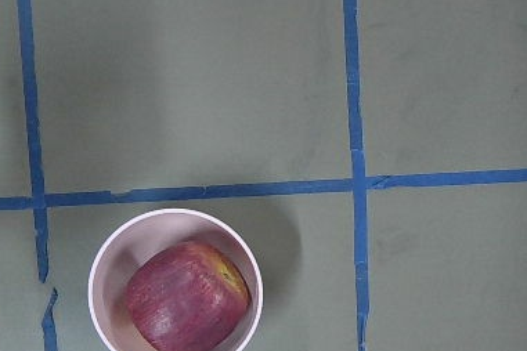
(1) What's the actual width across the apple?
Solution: 3.2 inches
